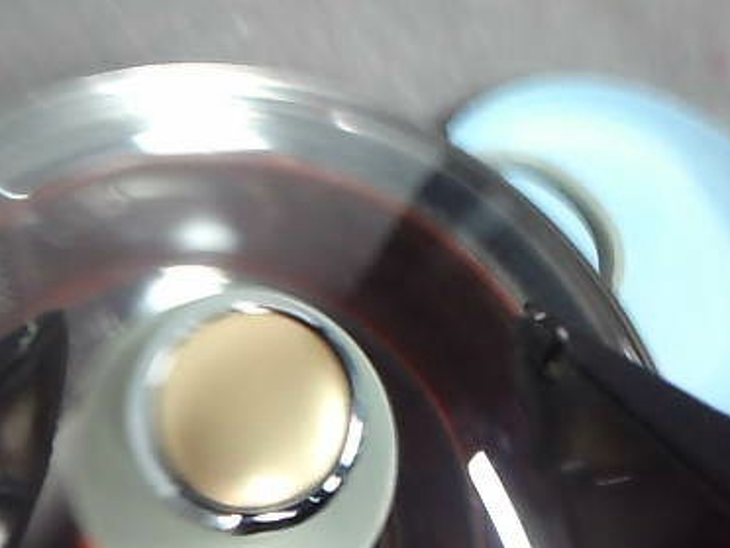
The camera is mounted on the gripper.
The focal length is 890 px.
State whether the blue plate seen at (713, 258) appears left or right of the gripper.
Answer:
Right, no doubt.
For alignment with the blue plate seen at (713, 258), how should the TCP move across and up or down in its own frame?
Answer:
You'd move 204mm right and 127mm down.
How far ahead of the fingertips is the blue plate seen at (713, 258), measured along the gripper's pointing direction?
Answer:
About 275mm, forward only.
